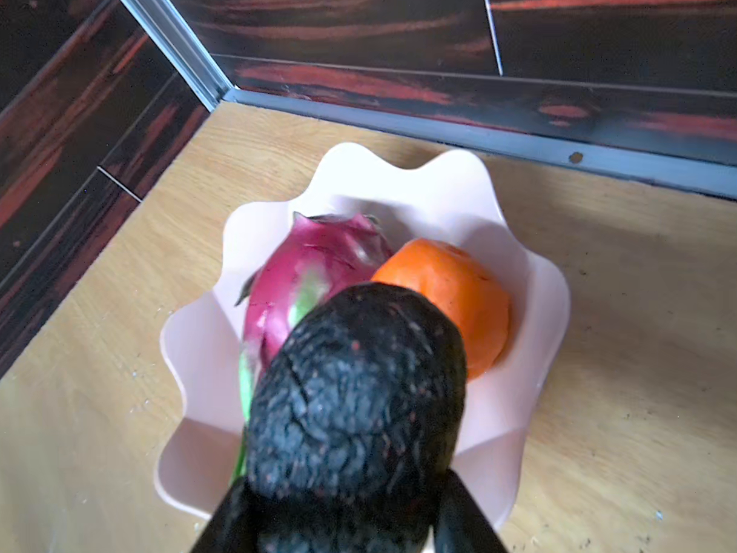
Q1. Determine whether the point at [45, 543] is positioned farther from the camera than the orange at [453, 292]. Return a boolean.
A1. True

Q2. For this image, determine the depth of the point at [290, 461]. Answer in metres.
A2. I'd say 0.075 metres.

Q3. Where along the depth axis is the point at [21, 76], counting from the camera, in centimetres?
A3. The depth is 42.8 centimetres.

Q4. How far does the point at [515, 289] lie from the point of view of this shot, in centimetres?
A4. Around 22.1 centimetres.

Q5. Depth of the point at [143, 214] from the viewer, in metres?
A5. Around 0.488 metres.

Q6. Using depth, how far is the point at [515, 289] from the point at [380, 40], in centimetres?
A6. I'd say 23.5 centimetres.

